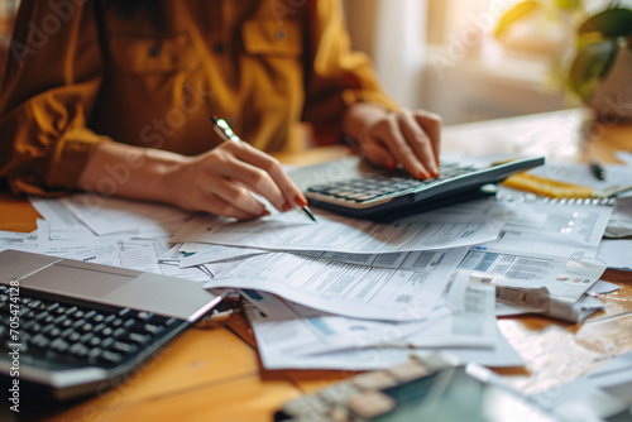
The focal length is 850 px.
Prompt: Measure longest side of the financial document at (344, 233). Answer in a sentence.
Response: My estimate is 26.0 centimetres.

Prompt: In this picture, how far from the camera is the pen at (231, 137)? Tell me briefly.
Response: Depth: 75.5 centimetres.

